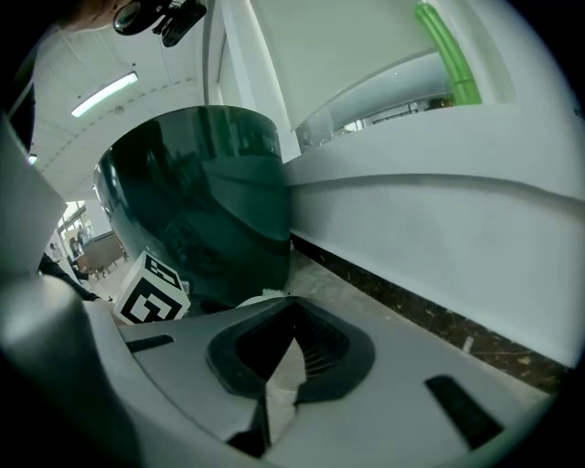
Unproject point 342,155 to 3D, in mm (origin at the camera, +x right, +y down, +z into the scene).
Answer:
(108, -169, 273)

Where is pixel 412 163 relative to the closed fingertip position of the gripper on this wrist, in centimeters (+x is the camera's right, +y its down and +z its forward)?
(19.1, -16.0, 5.4)

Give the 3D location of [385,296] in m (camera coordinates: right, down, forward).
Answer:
(0.242, 0.170, 0.307)

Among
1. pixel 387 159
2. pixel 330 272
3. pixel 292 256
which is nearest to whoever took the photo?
pixel 387 159

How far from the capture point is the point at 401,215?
22.3cm

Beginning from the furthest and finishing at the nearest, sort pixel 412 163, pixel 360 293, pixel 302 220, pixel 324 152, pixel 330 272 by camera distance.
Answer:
pixel 302 220
pixel 330 272
pixel 360 293
pixel 324 152
pixel 412 163

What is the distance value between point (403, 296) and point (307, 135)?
78.5cm

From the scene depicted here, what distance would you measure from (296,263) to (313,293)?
195 millimetres

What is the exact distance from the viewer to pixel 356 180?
289mm

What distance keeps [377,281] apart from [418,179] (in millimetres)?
260

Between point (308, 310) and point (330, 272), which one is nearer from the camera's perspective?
point (308, 310)

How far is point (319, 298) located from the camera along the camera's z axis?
409 millimetres

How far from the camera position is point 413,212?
0.658 ft

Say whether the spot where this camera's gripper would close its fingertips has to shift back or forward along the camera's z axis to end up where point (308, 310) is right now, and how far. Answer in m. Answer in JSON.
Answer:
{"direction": "back", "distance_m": 0.021}

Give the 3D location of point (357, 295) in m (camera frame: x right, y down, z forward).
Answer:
(0.196, 0.194, 0.377)

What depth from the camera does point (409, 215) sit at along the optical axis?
0.690 ft

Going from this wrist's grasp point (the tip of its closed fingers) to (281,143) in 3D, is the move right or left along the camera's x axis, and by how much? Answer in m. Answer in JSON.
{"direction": "left", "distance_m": 0.053}

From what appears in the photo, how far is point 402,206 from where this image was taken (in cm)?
21.6

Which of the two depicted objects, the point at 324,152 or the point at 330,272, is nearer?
the point at 324,152

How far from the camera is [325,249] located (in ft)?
1.587

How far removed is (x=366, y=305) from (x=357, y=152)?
0.389 meters

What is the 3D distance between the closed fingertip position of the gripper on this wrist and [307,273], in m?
0.446

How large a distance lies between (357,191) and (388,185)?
7.6cm

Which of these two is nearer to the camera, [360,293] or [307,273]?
[360,293]

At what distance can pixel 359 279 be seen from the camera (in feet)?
1.237

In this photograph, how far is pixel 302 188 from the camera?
49.9 cm
